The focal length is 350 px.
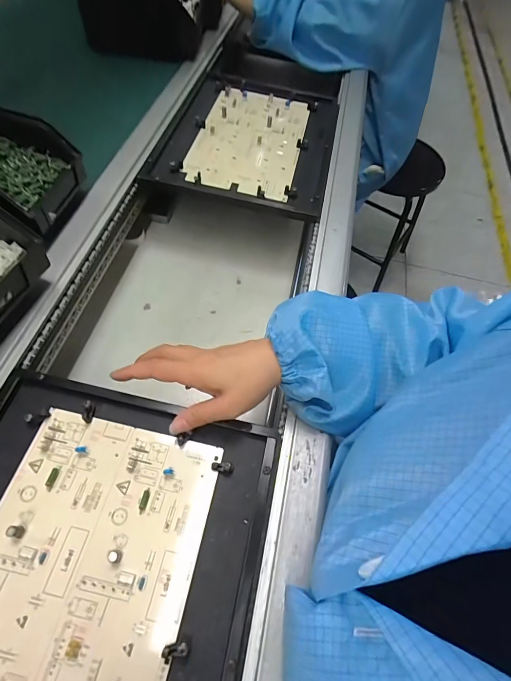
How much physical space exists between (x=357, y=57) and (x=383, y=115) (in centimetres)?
19.0

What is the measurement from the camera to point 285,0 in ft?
2.109

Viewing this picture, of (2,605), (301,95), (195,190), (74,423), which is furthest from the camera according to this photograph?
(301,95)

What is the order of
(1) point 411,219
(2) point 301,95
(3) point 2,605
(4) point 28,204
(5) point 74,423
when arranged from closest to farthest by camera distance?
(3) point 2,605 < (5) point 74,423 < (4) point 28,204 < (2) point 301,95 < (1) point 411,219

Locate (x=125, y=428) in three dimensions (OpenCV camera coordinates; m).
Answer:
(-0.126, 0.085, 0.341)

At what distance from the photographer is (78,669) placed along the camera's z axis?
25.4 centimetres

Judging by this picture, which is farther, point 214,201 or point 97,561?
point 214,201

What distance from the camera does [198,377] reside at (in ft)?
1.039

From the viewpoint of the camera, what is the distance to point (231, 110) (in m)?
0.611

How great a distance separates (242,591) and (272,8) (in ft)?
2.874

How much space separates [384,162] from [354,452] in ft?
3.002

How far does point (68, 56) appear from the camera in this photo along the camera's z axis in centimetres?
70.2

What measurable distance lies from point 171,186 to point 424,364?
16.22 inches

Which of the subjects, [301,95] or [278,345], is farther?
[301,95]

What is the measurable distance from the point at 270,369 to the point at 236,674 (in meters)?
0.224

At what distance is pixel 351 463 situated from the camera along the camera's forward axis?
0.822 ft

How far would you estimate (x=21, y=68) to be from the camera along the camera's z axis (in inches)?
30.51

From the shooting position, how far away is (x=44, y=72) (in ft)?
2.514

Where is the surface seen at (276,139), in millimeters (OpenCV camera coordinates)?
(34, -336, 583)

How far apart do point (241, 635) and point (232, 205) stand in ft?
1.597

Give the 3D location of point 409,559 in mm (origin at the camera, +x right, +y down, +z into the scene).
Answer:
(66, 93, 151)

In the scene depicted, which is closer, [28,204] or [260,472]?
[260,472]

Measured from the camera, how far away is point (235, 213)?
1.721ft
